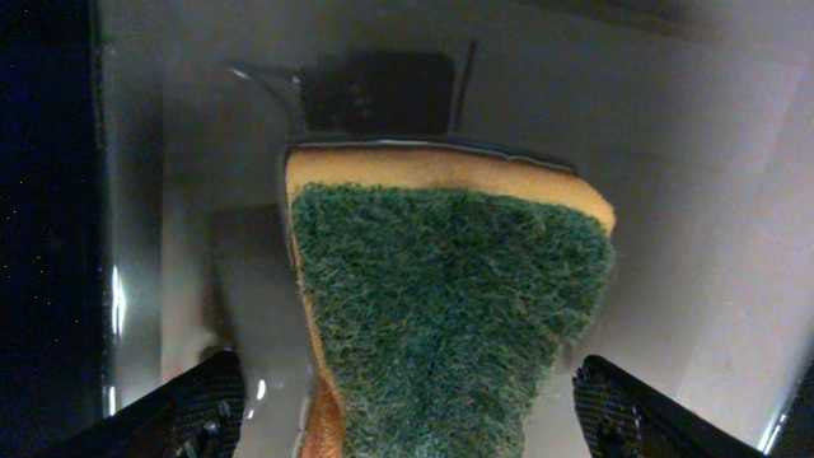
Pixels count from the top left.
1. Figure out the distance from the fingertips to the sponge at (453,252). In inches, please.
1.4 in
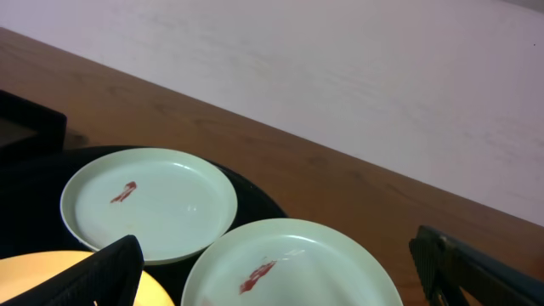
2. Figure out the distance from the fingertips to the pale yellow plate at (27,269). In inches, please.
8.8 in
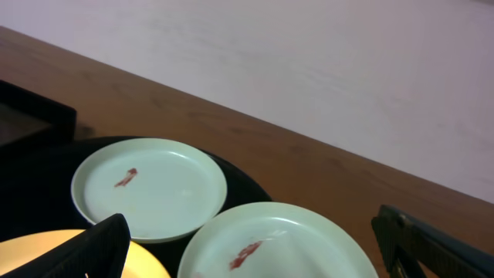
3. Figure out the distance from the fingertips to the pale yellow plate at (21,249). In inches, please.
8.8 in
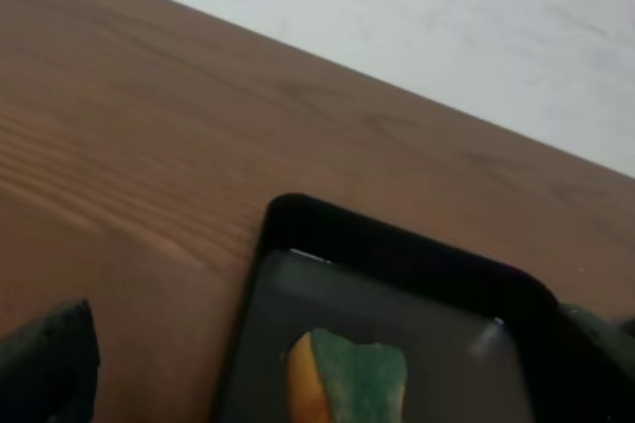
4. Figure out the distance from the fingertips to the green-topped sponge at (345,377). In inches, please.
6.6 in
